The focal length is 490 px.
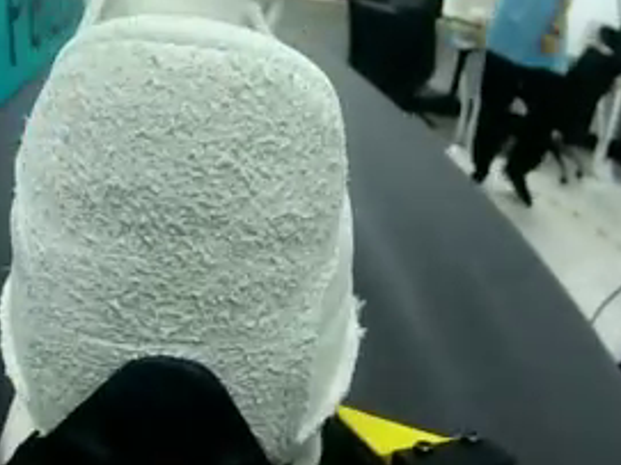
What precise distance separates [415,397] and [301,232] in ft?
0.366

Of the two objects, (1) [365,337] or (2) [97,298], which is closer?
(2) [97,298]

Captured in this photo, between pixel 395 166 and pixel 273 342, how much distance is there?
0.936 feet

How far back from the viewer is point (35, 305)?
0.239 feet

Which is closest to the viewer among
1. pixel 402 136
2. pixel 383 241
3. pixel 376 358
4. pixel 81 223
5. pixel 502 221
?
pixel 81 223

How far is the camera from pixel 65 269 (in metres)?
0.072

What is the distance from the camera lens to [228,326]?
0.263 ft

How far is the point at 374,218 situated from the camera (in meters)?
0.276

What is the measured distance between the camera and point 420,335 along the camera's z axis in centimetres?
19.8

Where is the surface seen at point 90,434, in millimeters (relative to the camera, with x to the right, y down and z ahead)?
(-34, 34, 68)

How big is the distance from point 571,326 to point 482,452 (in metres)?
0.182

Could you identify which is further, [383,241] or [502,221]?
[502,221]

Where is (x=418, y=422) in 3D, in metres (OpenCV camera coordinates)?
(0.041, 0.064, 0.158)

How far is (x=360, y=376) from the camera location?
0.172 meters

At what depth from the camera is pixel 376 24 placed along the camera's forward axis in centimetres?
198.0

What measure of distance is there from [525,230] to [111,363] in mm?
2378

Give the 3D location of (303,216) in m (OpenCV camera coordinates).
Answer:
(-0.001, -0.003, 0.084)

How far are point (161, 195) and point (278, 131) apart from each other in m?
0.022

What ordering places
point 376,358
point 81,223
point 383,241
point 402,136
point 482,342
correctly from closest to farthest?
point 81,223 → point 376,358 → point 482,342 → point 383,241 → point 402,136

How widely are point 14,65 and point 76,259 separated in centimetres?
39.5

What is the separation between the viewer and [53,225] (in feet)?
0.235

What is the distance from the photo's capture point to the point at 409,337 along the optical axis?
0.639ft
